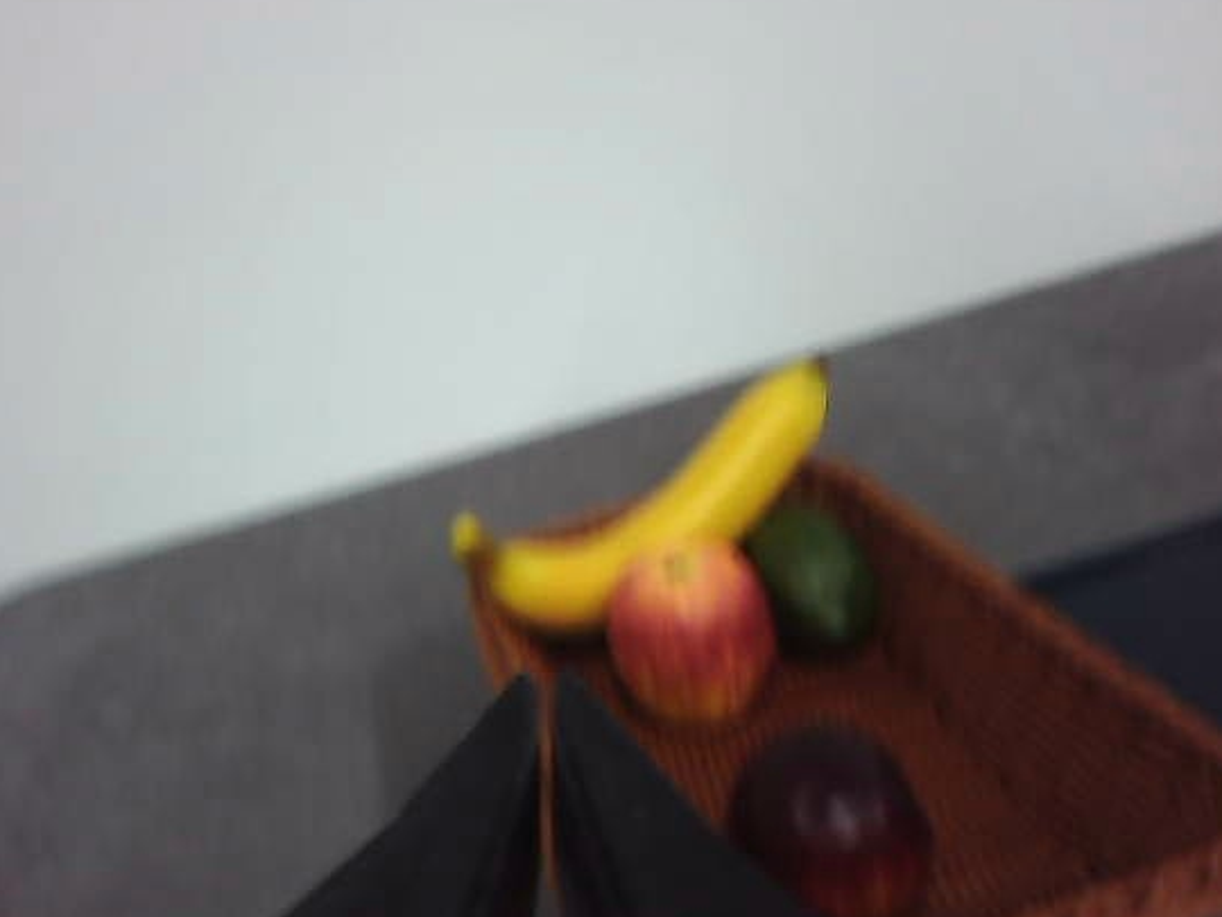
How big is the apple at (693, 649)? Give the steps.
Actual size: about 6.9 cm
Endpoints: (673, 551), (709, 724)
Size in pixels = sqrt((709 - 673)^2 + (724 - 551)^2) = 177 px
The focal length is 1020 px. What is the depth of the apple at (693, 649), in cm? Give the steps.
Depth = focal length * actual size / size in pixels = 1020 * 6.9 / 177 = 39.8 cm
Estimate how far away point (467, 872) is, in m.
0.080
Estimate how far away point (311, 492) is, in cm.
75.1
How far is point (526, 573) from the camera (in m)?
0.438
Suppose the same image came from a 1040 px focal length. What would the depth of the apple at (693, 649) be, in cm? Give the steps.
Depth = focal length * actual size / size in pixels = 1040 * 6.9 / 177 = 40.5 cm
